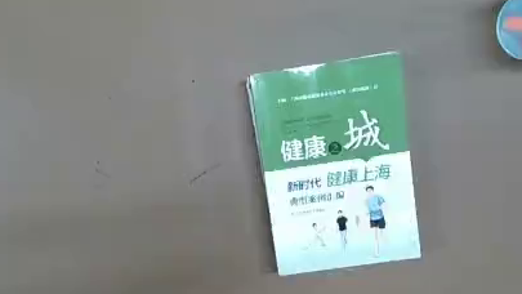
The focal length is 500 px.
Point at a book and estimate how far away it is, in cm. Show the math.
Pixel: (330, 119)
Edges: (322, 64), (351, 266)
Apparent size = √((351 − 322)² + (266 − 64)²) = 204 px
Actual size ≈ 23.9 cm
Depth = focal length × actual size ÷ apparent size = 500 × 23.9 ÷ 204 = 58.6 cm
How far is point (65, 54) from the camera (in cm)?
60.1
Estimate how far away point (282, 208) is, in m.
0.592
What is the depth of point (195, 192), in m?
0.627
